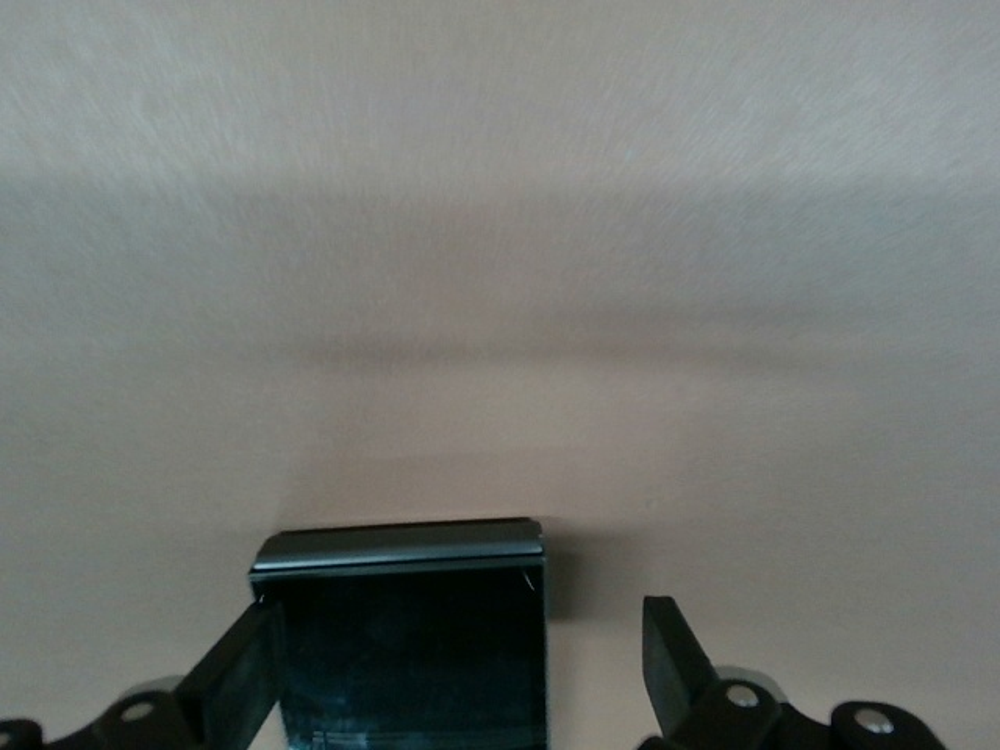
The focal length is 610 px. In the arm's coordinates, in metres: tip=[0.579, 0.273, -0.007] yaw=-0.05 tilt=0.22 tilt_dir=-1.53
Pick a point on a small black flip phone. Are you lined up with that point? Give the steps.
Small black flip phone: pixel (407, 625)
Spot straight below the gripper: (466, 610)
Offset right in the image ≈ -0.014 m
Offset up in the image ≈ 0.007 m, ignoring height (the point only appears below the landing spot because of the viewpoint)
Image right, in the arm's axes = (cos(yaw), sin(yaw)) = (cos(-0.05), sin(-0.05)) = (0.999, -0.050)
Image up, in the arm's axes = (-sin(yaw), cos(yaw)) = (0.050, 0.999)
Move = offset right × image right + offset up × image up = -0.014 × (0.999, -0.050) + 0.007 × (0.050, 0.999) = (-0.014, 0.008) m
Target = tip + move = (0.579, 0.273) + (-0.014, 0.008) = (0.565, 0.281) m
Distance to move = √((-0.014)² + 0.008²) = 0.016 m
Lined up (within 0.02 m)? 0.016 < 0.02, so yes
